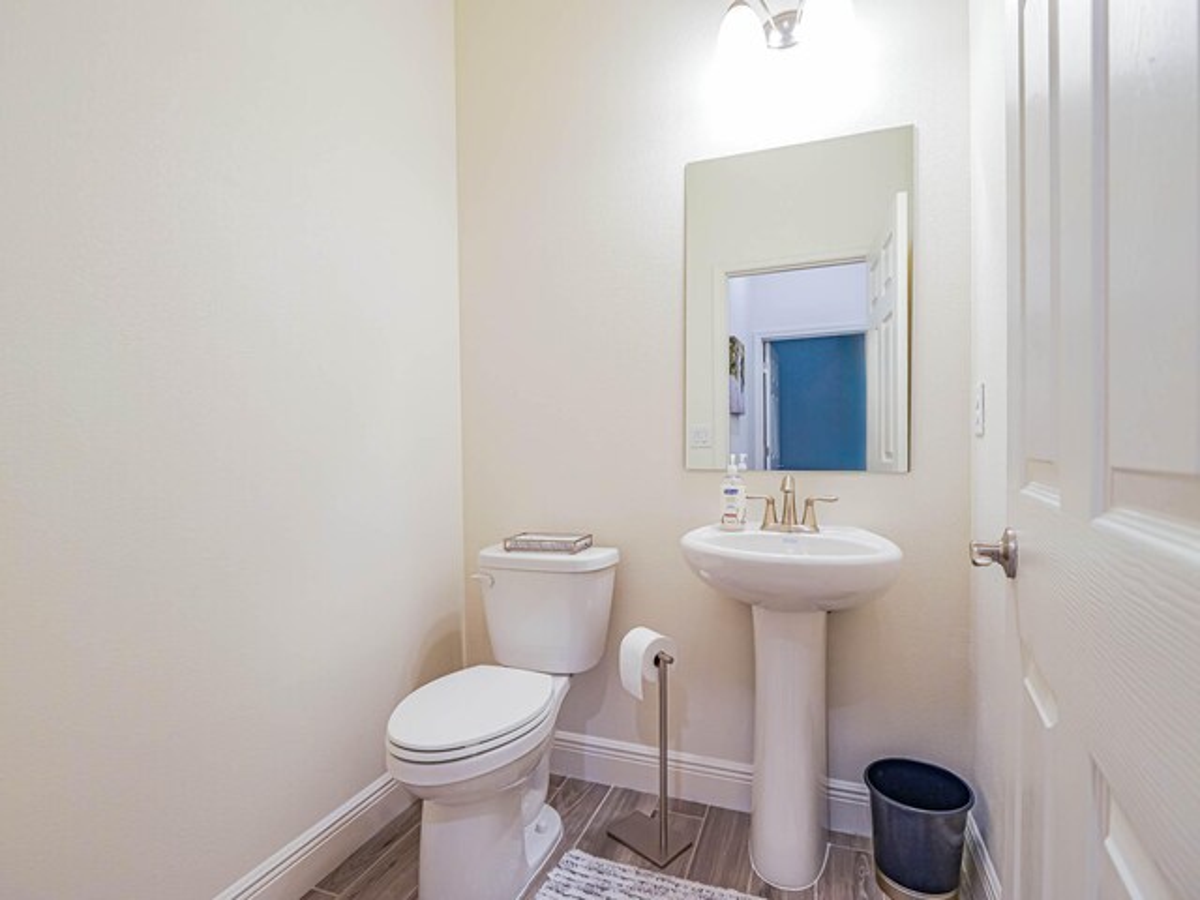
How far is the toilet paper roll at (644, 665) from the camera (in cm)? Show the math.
Edges: (669, 637), (624, 689)
Real size ≈ 17.6 cm
Apparent size = √((669 - 624)² + (689 - 637)²) = 69 px
Focal length ≈ 560 px
Distance = focal length · real size / apparent size = 560 · 17.6 / 69 = 142.8 cm
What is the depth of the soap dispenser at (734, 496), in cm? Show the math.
Edges: (734, 453), (733, 529)
Real size ≈ 21.2 cm
Apparent size = √((734 - 733)² + (529 - 453)²) = 76 px
Distance = focal length · real size / apparent size = 560 · 21.2 / 76 = 156.2 cm
